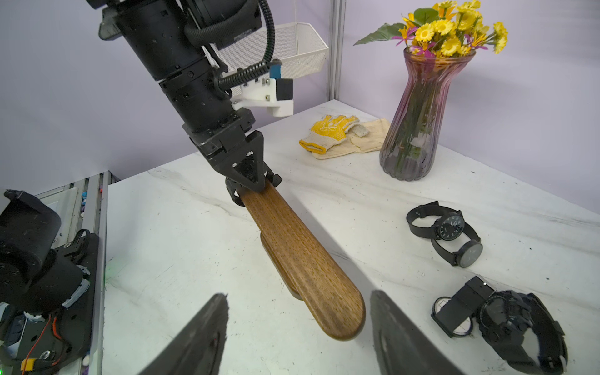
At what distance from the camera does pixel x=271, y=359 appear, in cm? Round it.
24
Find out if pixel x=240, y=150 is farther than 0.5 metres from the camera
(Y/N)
N
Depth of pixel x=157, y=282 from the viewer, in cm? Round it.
31
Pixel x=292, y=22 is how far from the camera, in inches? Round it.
23
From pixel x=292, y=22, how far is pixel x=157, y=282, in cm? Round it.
65
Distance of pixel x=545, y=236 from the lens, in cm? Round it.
33
